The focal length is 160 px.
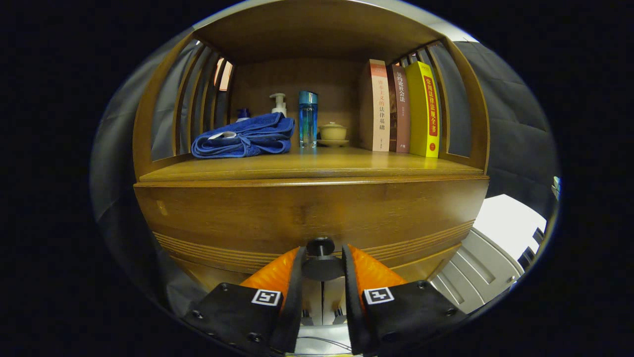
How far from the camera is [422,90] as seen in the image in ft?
0.784

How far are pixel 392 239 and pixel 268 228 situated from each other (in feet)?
0.439

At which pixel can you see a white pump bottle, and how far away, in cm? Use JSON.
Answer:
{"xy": [279, 104], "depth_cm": 39.2}

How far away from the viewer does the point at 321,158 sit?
193mm

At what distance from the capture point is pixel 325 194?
13.5 cm

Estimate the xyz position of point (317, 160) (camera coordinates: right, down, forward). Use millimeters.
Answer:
(-5, -32, 184)

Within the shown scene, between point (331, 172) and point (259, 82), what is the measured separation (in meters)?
0.476

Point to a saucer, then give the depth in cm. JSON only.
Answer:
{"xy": [333, 142], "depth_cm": 40.7}

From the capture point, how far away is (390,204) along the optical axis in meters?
0.146

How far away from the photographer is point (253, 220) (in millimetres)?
135

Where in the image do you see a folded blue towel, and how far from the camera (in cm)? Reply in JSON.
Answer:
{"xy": [247, 136], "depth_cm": 21.6}

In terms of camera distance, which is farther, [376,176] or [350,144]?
[350,144]

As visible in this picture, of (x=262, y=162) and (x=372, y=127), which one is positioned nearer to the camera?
(x=262, y=162)

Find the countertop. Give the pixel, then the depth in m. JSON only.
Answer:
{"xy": [317, 167], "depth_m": 0.139}

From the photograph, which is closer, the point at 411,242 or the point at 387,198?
the point at 387,198

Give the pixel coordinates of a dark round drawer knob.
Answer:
(321, 258)

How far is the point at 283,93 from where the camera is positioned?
40.7 cm

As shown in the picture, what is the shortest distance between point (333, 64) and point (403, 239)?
571mm

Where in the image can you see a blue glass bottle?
(307, 119)

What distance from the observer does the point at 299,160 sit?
7.21 inches

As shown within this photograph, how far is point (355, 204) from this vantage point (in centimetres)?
14.1

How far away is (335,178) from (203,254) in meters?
0.190

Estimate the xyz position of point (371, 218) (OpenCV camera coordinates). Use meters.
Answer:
(0.048, 0.037, 0.149)
